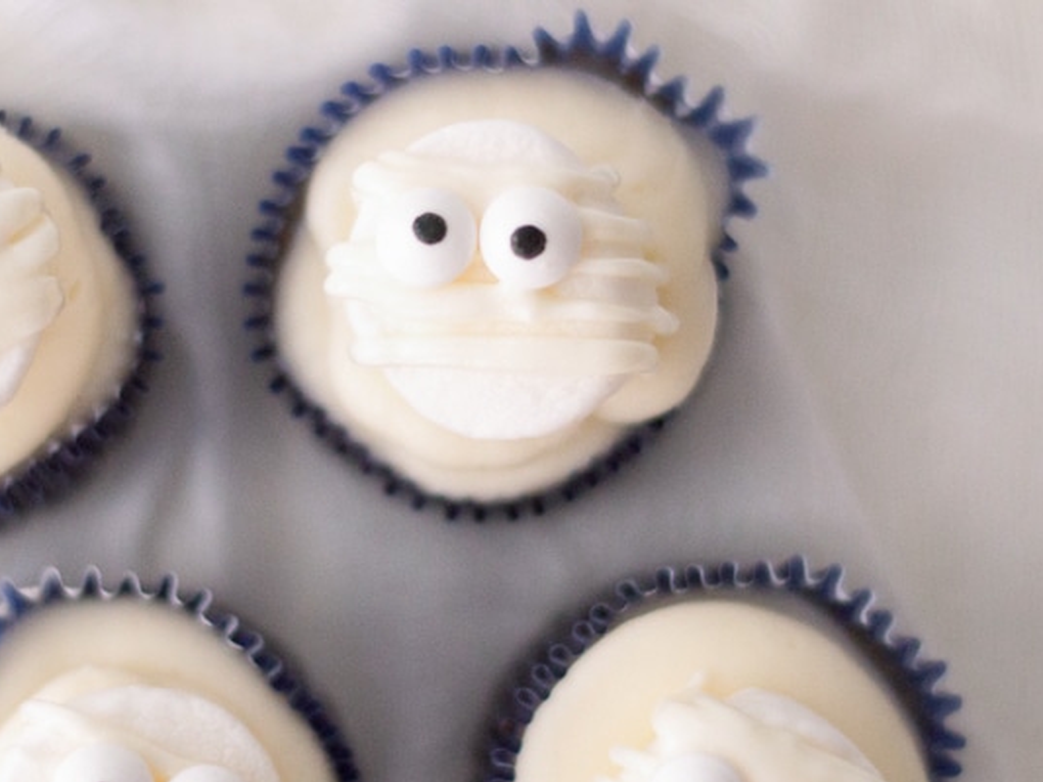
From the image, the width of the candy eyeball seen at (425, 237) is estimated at 1.3 cm.
